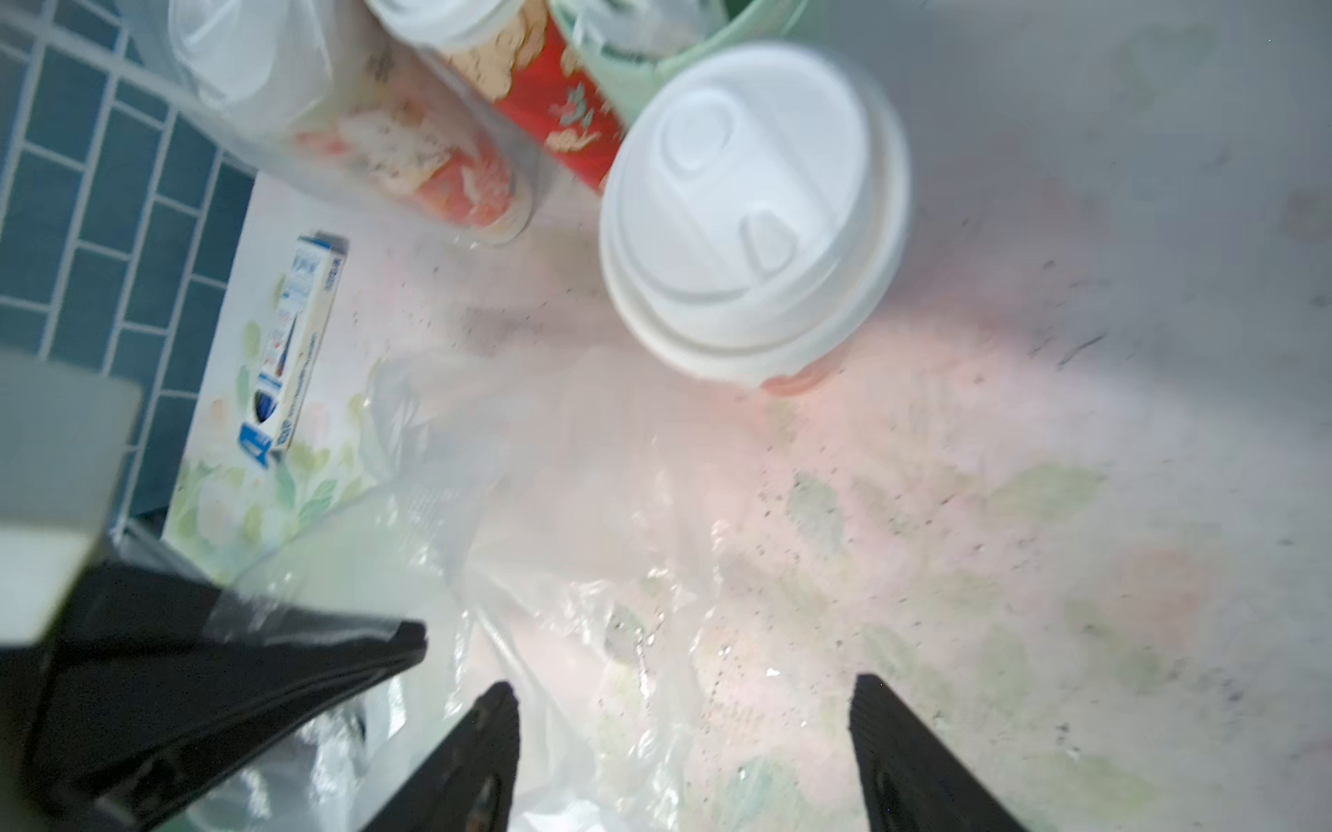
Q: Relative to the camera, what is the 3D location of the white-lid cup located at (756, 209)? Give three values in cm along the axes x right, y down, z forward.
A: 2.3, -5.6, 12.6
